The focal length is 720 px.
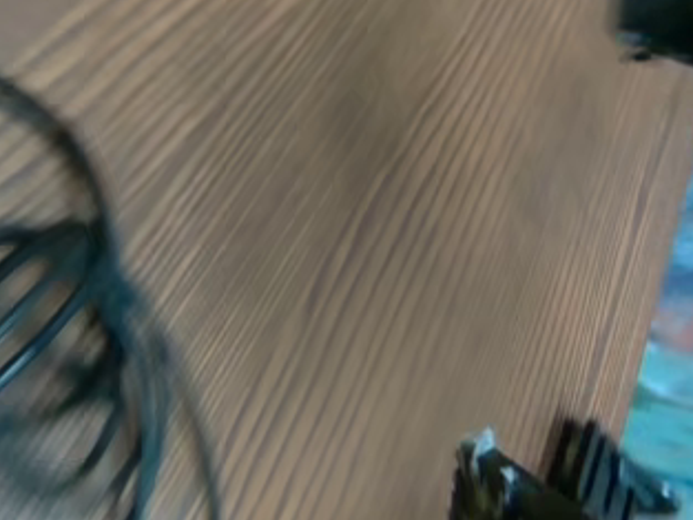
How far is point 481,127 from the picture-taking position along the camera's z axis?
0.464 meters

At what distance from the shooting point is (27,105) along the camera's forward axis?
261mm

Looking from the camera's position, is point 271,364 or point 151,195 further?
point 271,364

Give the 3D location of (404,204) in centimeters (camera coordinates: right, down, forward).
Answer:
(3.0, -3.1, 40.4)

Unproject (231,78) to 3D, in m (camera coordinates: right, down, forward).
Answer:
(-0.055, -0.086, 0.333)

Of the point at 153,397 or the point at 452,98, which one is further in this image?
the point at 452,98

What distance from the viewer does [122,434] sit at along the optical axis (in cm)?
27.3

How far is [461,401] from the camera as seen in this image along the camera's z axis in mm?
414

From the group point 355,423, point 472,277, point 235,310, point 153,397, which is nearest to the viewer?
point 153,397

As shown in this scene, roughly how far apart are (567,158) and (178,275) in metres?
0.329

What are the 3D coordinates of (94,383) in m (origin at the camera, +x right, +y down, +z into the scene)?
(-0.097, 0.048, 0.267)

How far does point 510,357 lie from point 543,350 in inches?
1.37

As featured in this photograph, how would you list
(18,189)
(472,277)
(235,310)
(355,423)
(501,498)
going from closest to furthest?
(501,498)
(18,189)
(235,310)
(355,423)
(472,277)

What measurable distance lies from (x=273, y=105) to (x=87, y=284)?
13.3cm

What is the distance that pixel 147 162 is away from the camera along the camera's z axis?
0.295 meters

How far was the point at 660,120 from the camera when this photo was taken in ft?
2.094

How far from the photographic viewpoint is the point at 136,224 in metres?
0.288

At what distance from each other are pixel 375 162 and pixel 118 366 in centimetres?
18.4

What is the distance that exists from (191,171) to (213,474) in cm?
12.9

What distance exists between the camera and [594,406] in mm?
503

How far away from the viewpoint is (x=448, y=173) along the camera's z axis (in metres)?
0.434

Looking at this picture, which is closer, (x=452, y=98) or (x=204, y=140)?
(x=204, y=140)

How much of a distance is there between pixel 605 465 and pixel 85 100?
36.4cm
